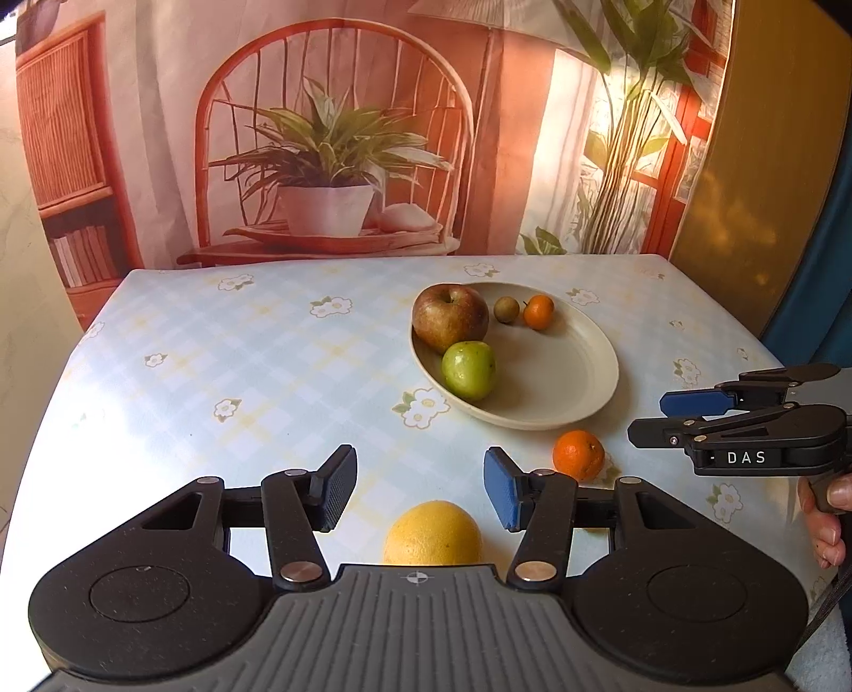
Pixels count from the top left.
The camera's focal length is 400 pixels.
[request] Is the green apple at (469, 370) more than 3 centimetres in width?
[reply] yes
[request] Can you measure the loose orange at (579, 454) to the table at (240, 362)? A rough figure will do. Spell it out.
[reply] thirty centimetres
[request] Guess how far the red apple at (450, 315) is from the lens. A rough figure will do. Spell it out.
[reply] thirty-two centimetres
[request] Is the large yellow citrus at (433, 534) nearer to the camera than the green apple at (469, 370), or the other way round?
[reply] the large yellow citrus
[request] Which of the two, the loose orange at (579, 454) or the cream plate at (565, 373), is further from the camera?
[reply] the cream plate
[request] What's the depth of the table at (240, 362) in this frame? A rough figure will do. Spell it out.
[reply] thirty-four centimetres
